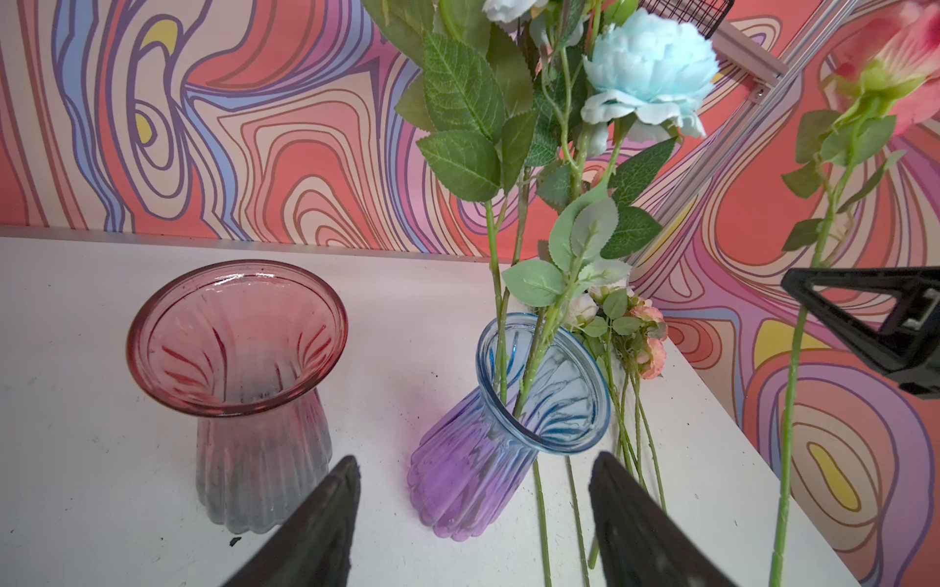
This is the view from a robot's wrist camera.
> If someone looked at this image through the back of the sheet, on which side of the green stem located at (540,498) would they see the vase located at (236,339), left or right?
right
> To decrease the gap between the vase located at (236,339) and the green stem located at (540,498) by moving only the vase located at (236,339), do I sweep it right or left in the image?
right
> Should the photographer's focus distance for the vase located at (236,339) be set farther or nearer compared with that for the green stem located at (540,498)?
nearer
